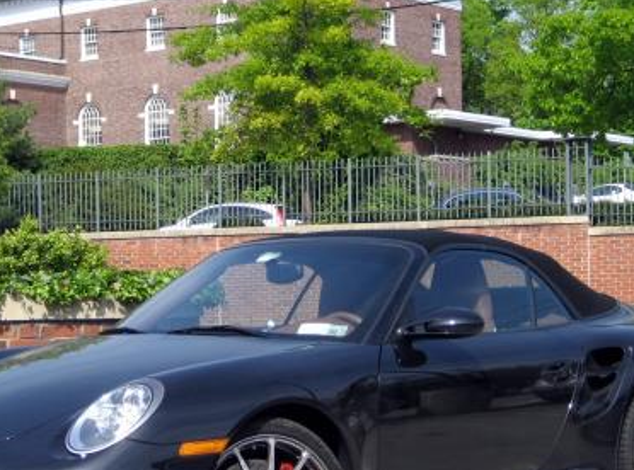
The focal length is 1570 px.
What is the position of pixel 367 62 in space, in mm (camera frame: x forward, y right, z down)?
(35709, 1137, -3919)

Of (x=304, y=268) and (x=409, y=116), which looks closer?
(x=304, y=268)

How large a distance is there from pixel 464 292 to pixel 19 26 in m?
58.5

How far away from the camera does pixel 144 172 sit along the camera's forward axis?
105 feet

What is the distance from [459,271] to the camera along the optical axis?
283 inches

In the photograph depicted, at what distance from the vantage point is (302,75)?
35.8 meters

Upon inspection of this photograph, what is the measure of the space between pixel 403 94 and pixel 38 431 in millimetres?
31860

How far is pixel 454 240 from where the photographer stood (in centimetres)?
727

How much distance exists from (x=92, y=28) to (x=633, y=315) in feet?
178

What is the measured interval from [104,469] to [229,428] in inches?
20.4

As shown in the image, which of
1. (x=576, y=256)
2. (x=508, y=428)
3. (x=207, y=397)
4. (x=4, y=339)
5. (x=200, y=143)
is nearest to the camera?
(x=207, y=397)

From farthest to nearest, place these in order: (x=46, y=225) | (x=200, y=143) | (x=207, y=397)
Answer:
(x=200, y=143), (x=46, y=225), (x=207, y=397)

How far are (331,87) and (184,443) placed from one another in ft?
96.3

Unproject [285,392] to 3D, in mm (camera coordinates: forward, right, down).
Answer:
(6021, -121, 608)

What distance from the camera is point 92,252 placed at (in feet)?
38.8

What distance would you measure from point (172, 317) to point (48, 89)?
176ft

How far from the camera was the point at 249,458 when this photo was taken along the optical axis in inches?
233

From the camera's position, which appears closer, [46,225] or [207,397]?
[207,397]

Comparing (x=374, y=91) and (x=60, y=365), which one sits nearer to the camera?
(x=60, y=365)

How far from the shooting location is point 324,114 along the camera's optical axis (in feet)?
115

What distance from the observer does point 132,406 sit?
5783 mm

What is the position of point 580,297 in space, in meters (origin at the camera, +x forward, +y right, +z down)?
(7.79, 1.30, 0.31)

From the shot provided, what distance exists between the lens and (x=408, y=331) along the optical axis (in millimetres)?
6666
